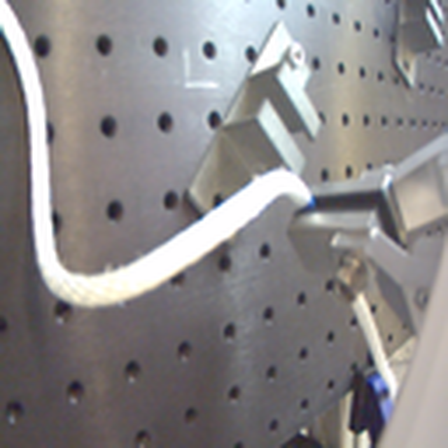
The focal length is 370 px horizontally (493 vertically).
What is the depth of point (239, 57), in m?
0.167
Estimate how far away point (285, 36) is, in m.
0.180
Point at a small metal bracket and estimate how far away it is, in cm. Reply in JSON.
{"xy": [271, 85], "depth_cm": 15.3}
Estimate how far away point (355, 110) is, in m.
0.223
